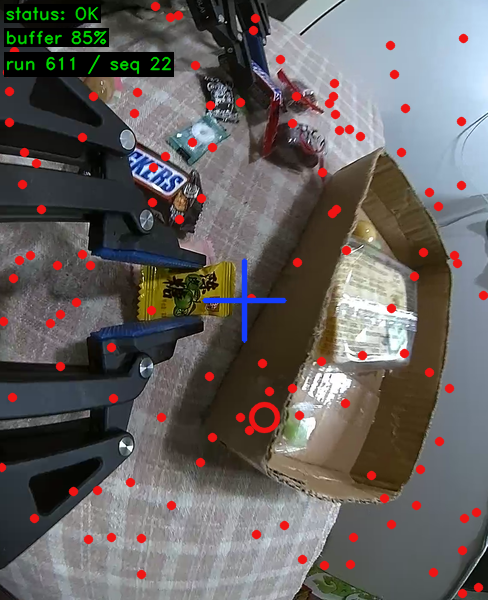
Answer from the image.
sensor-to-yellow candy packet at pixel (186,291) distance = 128 mm
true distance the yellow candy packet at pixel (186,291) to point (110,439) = 80 mm
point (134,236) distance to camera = 79 mm
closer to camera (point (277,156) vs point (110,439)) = point (110,439)
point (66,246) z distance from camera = 112 mm
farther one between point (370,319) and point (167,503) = point (370,319)
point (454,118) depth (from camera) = 309 mm
